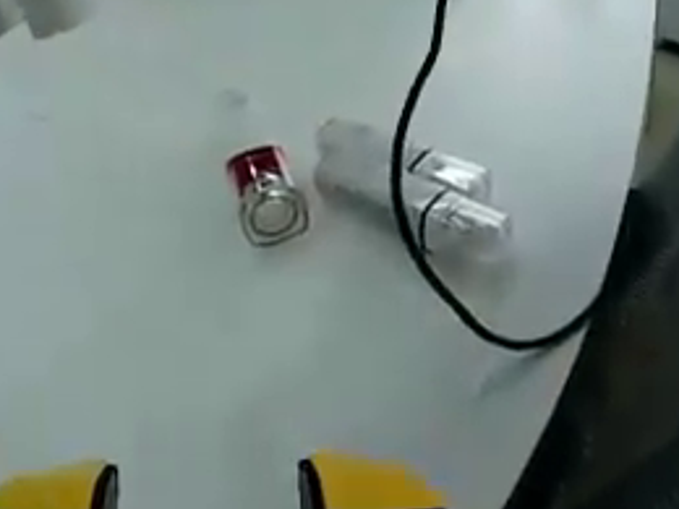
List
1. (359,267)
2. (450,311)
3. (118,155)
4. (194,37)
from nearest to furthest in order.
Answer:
(450,311) < (359,267) < (118,155) < (194,37)

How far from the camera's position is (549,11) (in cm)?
54.7

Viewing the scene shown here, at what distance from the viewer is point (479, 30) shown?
0.53m

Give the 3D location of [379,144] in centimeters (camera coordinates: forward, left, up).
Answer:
(33.3, -2.6, 6.6)

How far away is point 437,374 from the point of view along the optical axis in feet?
0.80

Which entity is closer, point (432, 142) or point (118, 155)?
point (432, 142)

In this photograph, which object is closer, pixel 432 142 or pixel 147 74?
pixel 432 142

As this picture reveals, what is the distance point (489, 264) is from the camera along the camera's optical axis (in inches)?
11.37

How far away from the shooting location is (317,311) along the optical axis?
0.28 meters

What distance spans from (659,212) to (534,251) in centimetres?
9.2

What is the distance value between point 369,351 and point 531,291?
3.51 inches

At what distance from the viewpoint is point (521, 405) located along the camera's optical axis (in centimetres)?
22.5

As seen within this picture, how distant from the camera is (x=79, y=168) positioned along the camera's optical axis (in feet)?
1.41

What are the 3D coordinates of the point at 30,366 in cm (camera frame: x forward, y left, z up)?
(26.8, 16.8, -6.6)

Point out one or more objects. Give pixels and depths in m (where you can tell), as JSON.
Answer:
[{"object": "black cable", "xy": [419, 87]}, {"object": "small red-and-silver jar", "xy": [257, 199], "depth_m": 0.311}, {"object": "clear bottle", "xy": [419, 199]}]

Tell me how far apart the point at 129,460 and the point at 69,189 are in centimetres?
26.8

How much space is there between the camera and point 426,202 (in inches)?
11.50

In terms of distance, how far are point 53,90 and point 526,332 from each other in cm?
61.1
